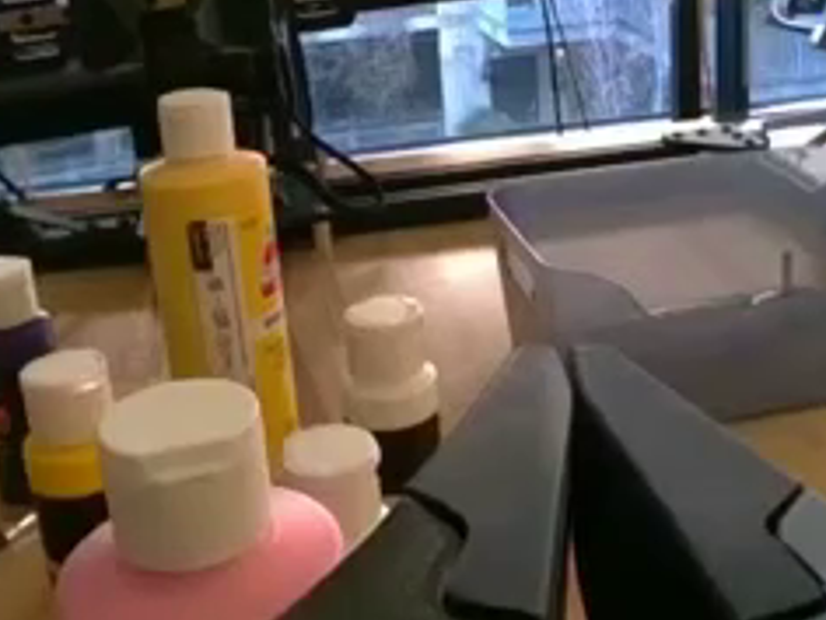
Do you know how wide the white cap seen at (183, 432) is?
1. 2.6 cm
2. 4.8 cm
1
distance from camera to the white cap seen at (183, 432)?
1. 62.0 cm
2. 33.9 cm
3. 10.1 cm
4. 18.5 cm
4
